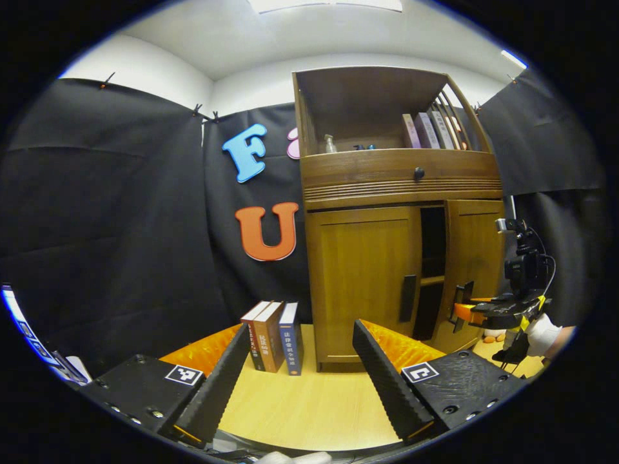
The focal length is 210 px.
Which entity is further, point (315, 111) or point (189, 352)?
point (315, 111)

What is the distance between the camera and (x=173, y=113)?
0.69 m

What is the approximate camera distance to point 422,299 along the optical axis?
446 mm

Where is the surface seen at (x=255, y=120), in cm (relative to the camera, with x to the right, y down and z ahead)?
(-28.5, -68.1, 92.6)

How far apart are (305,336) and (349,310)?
16.97 inches

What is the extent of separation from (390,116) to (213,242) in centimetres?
109.0

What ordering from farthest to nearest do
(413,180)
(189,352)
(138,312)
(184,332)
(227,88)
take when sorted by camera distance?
1. (227,88)
2. (184,332)
3. (138,312)
4. (413,180)
5. (189,352)

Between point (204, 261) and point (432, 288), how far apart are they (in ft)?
3.04

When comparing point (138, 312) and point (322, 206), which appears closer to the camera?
point (322, 206)

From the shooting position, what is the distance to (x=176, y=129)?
73.4 cm

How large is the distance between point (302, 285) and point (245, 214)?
1.554 feet

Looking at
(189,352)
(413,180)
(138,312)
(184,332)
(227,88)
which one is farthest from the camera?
(227,88)

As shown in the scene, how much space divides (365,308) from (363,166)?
389 mm

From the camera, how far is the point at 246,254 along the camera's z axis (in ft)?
3.19

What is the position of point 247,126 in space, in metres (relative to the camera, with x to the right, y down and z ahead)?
(-0.326, -0.639, 0.931)

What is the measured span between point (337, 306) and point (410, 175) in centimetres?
40.0

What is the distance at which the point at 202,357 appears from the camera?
83mm

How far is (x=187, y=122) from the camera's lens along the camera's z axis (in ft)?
2.58

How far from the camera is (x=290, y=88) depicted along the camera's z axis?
3.795 ft

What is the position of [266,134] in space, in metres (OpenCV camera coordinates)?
(-0.214, -0.565, 0.927)

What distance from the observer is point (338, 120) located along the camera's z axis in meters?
0.76

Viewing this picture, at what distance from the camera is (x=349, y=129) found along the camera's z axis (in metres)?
0.76

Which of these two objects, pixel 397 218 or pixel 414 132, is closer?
pixel 397 218
